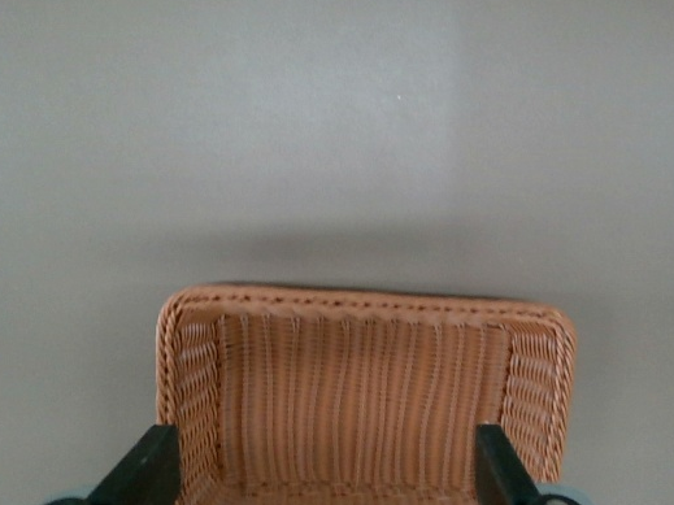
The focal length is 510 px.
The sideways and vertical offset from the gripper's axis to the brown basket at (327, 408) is 2.0 cm to the left and 11.8 cm down.
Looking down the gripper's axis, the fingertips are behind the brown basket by 30.1 cm.
